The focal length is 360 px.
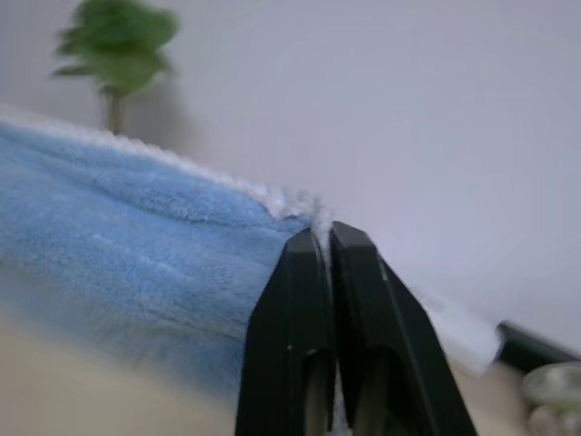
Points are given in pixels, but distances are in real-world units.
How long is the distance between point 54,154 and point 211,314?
84mm

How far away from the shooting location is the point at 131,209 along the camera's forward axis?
0.379 feet

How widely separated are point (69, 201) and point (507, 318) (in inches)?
22.47

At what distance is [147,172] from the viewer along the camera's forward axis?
0.12 meters

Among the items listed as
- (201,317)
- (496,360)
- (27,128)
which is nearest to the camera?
(201,317)

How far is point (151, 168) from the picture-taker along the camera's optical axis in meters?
0.12

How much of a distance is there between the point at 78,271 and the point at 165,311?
0.03 m

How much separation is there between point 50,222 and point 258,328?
8.4cm

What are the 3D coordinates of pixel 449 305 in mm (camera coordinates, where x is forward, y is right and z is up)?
(505, 230, -125)

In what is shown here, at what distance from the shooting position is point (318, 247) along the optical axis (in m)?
0.08

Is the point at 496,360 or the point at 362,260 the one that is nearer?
the point at 362,260

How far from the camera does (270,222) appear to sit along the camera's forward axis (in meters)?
0.11

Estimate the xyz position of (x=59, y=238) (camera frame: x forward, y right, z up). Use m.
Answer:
(0.107, -0.069, -0.007)

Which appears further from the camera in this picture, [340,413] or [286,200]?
[286,200]

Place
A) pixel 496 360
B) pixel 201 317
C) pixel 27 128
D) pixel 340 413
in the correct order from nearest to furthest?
pixel 340 413
pixel 201 317
pixel 27 128
pixel 496 360

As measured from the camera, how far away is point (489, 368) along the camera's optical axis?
42.9cm

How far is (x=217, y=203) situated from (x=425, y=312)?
0.07 m

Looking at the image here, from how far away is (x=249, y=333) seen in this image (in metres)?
0.06

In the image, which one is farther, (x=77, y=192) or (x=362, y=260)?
(x=77, y=192)

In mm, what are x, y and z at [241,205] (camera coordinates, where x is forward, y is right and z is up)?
(110, -14, 3)

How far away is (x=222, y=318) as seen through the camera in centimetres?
9.6

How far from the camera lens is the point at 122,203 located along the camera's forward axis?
11.7cm
